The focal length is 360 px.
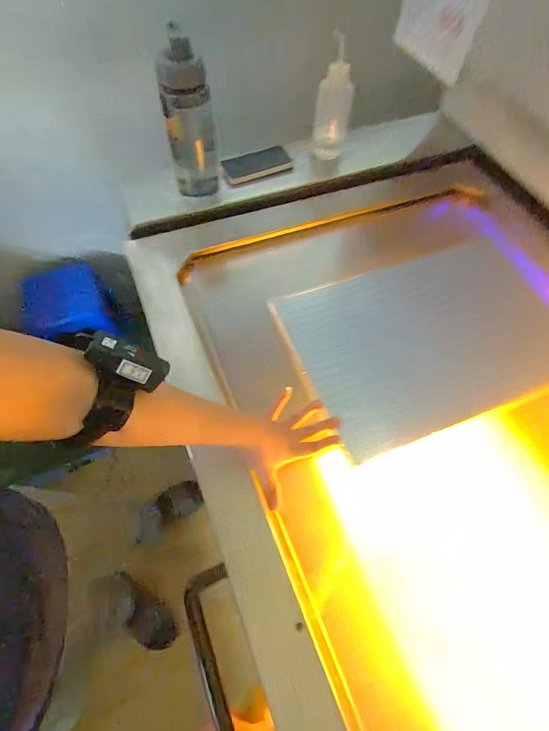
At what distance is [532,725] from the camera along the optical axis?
1.782 feet

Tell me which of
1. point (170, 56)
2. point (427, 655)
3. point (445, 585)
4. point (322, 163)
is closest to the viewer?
point (170, 56)

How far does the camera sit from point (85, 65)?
608mm

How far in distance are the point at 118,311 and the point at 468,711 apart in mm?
924

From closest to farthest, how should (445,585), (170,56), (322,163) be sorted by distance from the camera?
1. (170,56)
2. (445,585)
3. (322,163)

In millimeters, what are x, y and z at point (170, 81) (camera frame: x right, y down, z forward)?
(-167, -459, 573)

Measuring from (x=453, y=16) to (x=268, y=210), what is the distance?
455mm

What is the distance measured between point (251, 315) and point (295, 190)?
0.326 metres

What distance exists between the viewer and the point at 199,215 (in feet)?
2.429

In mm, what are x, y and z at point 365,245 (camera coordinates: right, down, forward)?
(229, -303, 895)

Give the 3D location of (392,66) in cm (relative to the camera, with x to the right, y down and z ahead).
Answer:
(24.4, -61.9, 73.6)

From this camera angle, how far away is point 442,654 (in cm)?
65.0

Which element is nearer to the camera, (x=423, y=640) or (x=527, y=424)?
(x=423, y=640)

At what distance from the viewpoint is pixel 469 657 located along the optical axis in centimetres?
63.5

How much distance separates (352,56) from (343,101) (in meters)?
0.075

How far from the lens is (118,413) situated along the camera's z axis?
34.1cm

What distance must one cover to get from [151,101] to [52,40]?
0.158 metres

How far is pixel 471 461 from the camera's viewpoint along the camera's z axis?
79.3 cm

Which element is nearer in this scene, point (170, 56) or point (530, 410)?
point (170, 56)

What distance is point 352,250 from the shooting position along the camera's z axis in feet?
2.926

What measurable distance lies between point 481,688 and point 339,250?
89.8 cm

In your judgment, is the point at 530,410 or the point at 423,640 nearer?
the point at 423,640

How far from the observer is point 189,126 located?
675 millimetres
